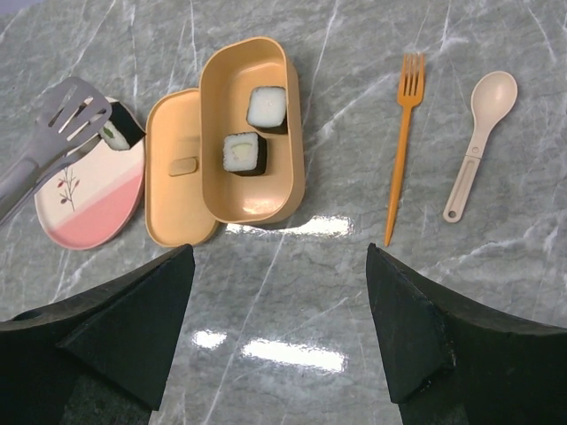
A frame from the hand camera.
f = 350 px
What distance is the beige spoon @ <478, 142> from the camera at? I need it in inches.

Somewhere near 11.5 in.

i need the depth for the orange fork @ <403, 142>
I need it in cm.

Approximately 32.0 cm.

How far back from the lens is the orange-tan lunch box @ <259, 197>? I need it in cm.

The orange-tan lunch box @ <259, 197> sits about 37.3 cm away.

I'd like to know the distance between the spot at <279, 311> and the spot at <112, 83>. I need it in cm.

Estimated: 39.1 cm.

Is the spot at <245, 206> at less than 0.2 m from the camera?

no

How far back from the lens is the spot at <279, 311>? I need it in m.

0.352 m from the camera.

